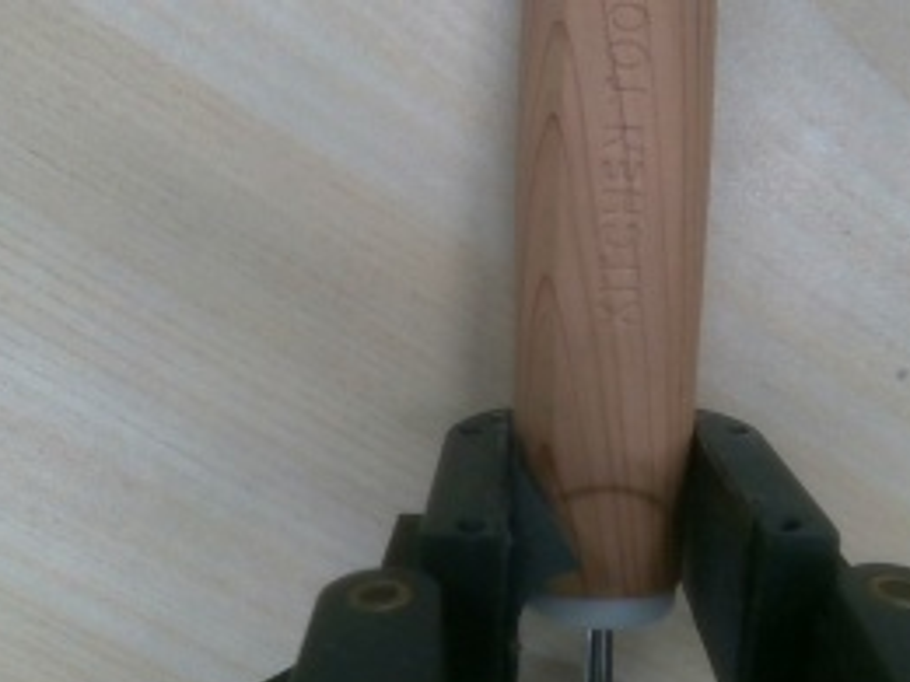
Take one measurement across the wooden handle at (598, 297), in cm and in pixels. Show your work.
True span: about 2.1 cm
Edge pixels: (521, 295), (699, 301)
Apparent span = sqrt((699 - 521)^2 + (301 - 295)^2) = 178 px
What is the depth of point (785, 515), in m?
0.077
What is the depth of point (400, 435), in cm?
12.3
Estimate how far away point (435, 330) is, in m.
0.119
